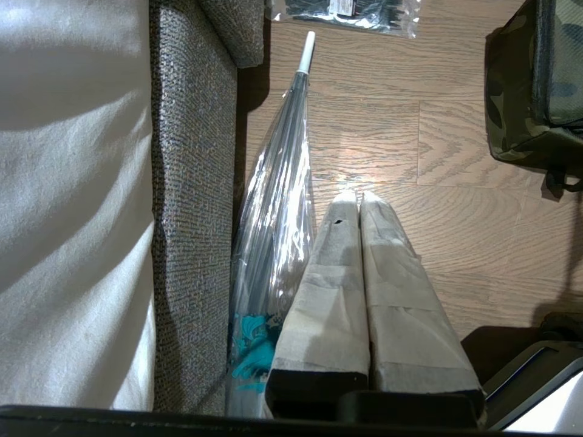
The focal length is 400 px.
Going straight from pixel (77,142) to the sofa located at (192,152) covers 14.6 cm.
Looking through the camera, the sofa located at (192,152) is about 34.9 cm away.
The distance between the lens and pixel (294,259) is 57.1 cm.
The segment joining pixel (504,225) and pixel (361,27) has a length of 38.5 cm.
